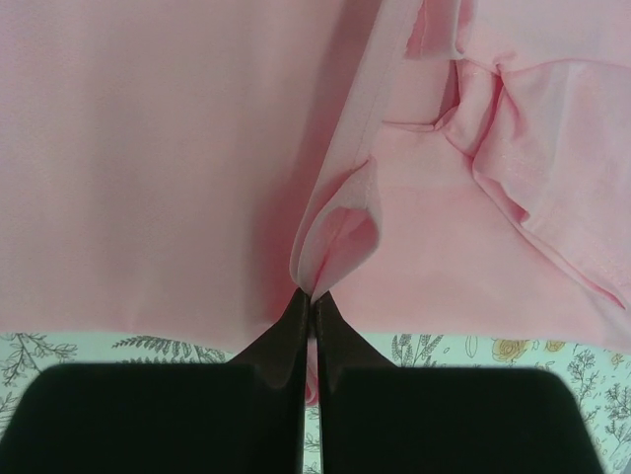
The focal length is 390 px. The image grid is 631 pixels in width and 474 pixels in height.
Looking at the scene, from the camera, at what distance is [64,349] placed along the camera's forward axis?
178 mm

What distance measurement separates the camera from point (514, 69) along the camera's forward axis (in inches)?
6.92

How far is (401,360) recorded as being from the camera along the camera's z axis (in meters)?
0.230

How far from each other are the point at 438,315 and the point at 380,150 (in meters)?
0.101

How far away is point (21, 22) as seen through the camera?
13.1cm

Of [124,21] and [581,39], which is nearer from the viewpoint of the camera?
[124,21]

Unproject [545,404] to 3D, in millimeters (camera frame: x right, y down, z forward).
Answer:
(19, 13, 32)

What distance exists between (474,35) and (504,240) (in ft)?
0.358

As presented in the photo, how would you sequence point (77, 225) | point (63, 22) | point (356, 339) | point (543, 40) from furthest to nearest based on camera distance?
point (543, 40), point (77, 225), point (63, 22), point (356, 339)

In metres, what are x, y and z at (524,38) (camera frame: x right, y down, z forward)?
(0.094, -0.091, 0.172)

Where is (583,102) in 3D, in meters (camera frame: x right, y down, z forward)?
(0.135, -0.070, 0.194)

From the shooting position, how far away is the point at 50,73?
0.139 m

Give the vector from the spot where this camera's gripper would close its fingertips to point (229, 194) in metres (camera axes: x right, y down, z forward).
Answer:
(-0.036, -0.040, 0.018)

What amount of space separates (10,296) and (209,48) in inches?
5.16

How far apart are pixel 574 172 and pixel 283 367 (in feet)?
0.680

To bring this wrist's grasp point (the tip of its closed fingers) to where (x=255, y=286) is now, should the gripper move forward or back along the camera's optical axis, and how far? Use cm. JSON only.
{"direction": "forward", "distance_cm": 3.3}

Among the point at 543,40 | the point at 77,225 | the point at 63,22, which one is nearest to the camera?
the point at 63,22

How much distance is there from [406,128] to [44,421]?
17.1 centimetres

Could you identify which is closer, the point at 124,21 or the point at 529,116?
the point at 124,21

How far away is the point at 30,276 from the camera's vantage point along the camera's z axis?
159 millimetres

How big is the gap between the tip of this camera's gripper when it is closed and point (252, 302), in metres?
0.046

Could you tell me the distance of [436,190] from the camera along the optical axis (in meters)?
0.199

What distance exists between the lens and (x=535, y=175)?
0.200m

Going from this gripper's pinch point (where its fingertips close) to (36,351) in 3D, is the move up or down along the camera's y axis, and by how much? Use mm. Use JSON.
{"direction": "down", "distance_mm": 31}

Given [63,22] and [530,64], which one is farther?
[530,64]

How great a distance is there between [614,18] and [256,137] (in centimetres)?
17.7

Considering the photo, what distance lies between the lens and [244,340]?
19.0 centimetres
